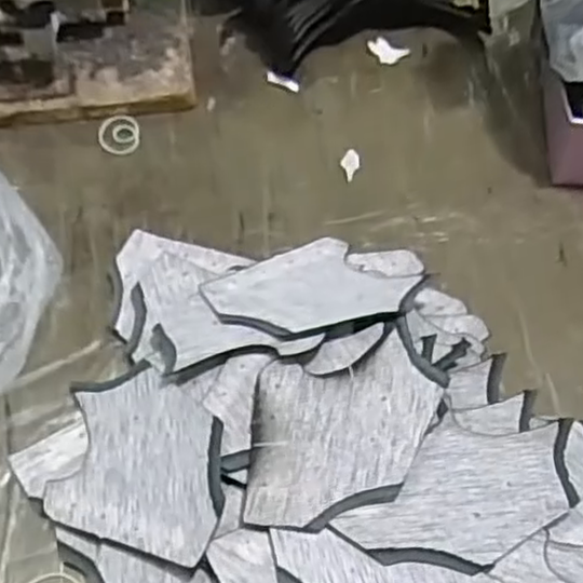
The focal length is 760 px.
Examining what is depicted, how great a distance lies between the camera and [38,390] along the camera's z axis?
49.0 cm

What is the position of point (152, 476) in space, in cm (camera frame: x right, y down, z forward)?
(-8.0, 10.8, 43.1)

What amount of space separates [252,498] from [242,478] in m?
0.02

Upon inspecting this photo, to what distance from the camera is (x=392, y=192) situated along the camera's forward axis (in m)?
0.60

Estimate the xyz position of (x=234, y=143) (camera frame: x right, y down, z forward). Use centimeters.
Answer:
(-4.4, -11.2, 64.2)

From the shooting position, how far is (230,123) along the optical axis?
0.66 meters

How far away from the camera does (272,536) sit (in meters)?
0.40

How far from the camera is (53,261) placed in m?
0.53

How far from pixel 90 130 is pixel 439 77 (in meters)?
0.29

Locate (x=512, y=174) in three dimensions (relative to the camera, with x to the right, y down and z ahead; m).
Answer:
(0.170, -0.086, 0.598)

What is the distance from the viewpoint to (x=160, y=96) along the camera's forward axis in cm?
66.1

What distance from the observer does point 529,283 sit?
532 millimetres

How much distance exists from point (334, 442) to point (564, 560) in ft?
0.48

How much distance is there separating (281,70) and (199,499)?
40.2 centimetres

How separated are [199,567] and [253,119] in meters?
0.39

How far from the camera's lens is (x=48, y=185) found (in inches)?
24.23

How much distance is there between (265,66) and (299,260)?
0.23 m

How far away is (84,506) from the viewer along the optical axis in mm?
425
